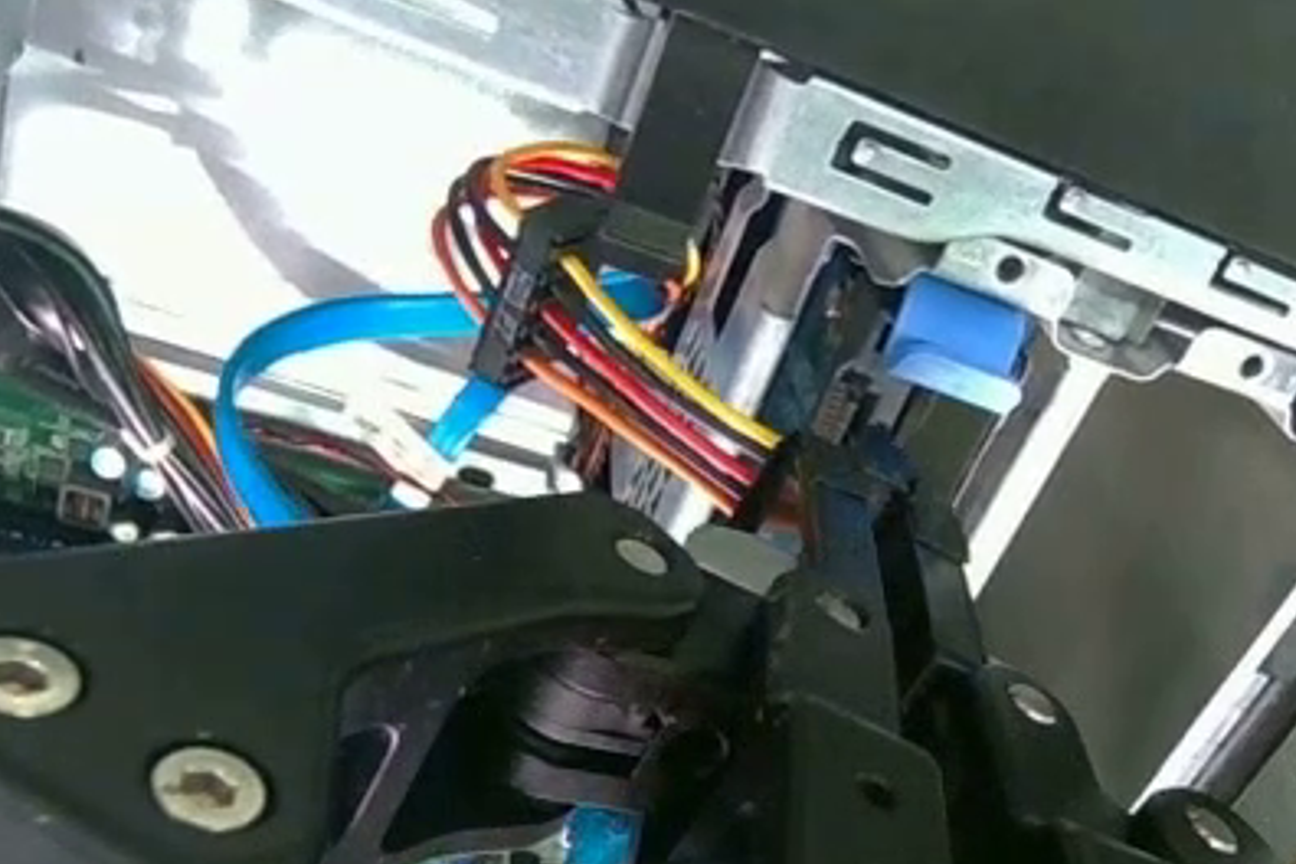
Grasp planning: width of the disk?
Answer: 0.017 metres
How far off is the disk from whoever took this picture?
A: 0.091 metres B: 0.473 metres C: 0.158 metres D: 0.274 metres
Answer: C
